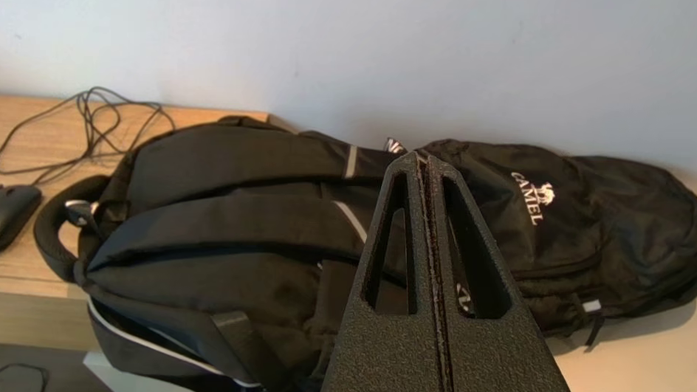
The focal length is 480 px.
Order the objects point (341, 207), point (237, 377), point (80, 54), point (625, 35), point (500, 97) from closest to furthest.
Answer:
1. point (237, 377)
2. point (341, 207)
3. point (625, 35)
4. point (500, 97)
5. point (80, 54)

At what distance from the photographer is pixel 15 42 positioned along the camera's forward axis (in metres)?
0.845

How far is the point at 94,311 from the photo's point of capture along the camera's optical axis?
0.541 meters

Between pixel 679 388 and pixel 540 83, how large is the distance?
1.551 feet

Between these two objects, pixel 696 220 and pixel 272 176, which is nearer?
pixel 272 176

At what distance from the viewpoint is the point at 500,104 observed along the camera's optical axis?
74.5 cm

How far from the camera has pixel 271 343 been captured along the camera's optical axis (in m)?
0.468

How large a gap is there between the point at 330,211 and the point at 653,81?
51.7 cm

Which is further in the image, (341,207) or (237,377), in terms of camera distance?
(341,207)

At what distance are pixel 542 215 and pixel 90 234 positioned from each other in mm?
588

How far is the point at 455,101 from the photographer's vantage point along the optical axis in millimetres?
756

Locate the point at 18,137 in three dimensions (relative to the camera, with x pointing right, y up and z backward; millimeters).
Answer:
(-574, 102, -871)

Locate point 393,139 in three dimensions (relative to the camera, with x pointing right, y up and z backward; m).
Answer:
(0.081, 0.100, -0.839)

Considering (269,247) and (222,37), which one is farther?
(222,37)

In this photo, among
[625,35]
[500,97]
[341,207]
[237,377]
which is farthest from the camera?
[500,97]

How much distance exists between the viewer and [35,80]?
0.904 meters

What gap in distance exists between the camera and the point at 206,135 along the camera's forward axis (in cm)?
62.3

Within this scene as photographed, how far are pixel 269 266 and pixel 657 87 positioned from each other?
61.0 centimetres

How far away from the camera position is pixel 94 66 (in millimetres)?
851

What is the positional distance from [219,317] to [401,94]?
1.520 ft

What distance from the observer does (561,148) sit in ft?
2.578

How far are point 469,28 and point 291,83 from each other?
300 mm

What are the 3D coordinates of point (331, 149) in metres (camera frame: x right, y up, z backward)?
(-0.022, 0.062, -0.639)
